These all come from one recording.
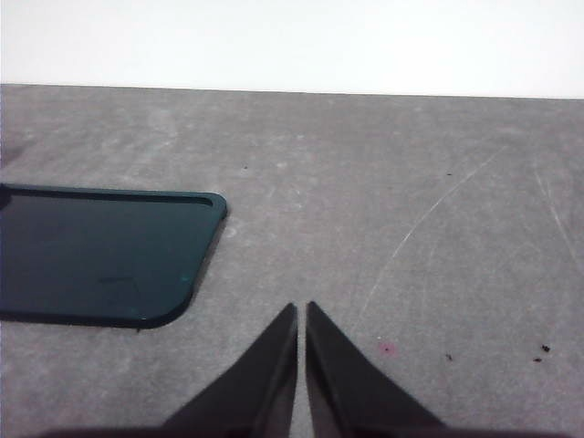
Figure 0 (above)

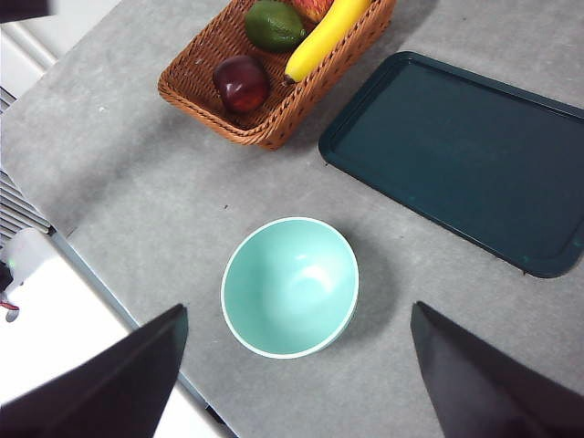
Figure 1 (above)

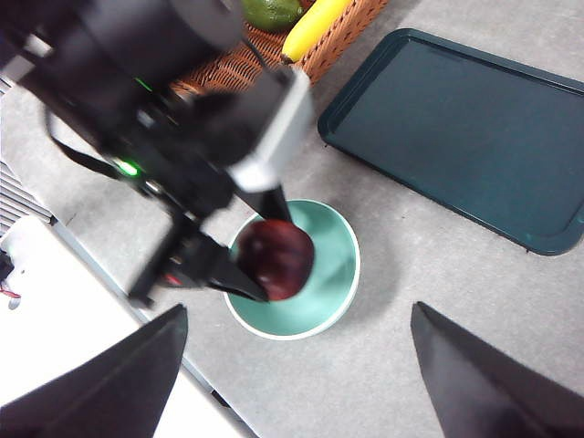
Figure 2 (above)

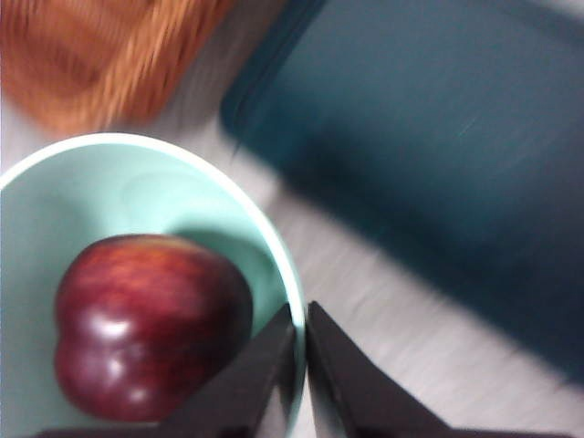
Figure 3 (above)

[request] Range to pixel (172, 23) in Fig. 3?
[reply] It's 8.6 inches away.
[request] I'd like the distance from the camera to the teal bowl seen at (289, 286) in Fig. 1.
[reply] That's 15.3 inches.
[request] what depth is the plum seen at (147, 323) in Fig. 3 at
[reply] Somewhere near 4.5 inches.
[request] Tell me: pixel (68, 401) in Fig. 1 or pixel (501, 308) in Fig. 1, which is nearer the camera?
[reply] The nearer one is pixel (68, 401) in Fig. 1.
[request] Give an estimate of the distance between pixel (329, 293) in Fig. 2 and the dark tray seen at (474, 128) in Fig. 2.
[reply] Looks like 8.3 inches.
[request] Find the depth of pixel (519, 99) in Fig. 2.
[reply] Depth: 15.4 inches.
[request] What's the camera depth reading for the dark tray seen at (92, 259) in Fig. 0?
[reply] Around 12.6 inches.
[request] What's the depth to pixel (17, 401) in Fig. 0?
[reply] Roughly 8.8 inches from the viewpoint.
